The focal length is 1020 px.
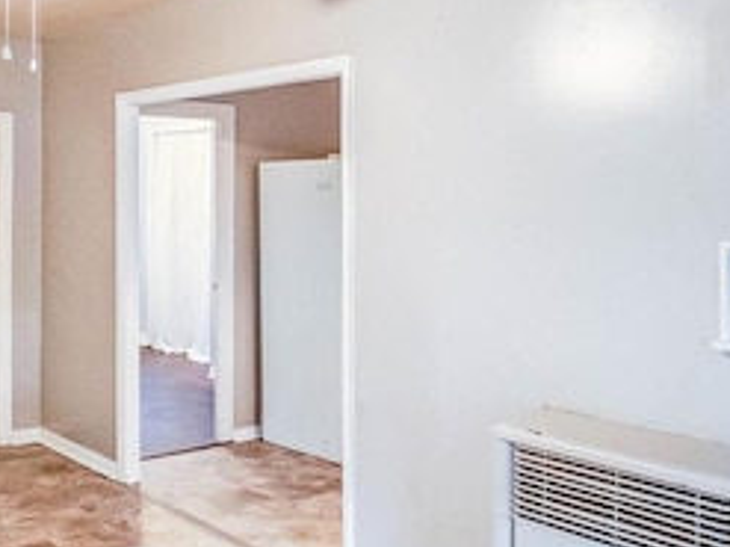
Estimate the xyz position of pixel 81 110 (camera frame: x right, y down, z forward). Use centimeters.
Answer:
(-164, -94, 572)

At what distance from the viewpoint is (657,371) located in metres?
3.06

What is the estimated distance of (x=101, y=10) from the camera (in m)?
5.14

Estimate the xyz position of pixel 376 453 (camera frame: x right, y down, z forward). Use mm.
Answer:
(34, 683, 3858)

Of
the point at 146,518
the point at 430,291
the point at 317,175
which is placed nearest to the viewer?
the point at 430,291

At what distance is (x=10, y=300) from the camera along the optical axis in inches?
238

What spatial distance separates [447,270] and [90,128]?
9.41ft

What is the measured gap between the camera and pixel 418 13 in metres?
3.68

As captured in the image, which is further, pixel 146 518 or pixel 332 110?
pixel 332 110

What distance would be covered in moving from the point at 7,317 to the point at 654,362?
426cm

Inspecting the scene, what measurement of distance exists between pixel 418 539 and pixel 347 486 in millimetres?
397

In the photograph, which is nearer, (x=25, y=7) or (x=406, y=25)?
(x=406, y=25)

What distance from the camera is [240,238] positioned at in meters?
6.68

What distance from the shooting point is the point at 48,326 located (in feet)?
20.0

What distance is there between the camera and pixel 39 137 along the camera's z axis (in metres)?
6.13

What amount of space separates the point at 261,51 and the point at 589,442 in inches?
90.2

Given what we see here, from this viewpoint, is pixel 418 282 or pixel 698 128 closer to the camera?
pixel 698 128

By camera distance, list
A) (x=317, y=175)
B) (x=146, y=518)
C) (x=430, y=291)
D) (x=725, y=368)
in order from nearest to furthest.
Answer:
(x=725, y=368), (x=430, y=291), (x=146, y=518), (x=317, y=175)

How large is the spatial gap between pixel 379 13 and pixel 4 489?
125 inches

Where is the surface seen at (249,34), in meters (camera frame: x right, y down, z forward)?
(-0.51, -1.04, 4.41)

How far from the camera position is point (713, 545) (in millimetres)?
2582

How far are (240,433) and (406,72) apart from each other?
3532mm

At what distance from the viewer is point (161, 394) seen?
26.4 feet
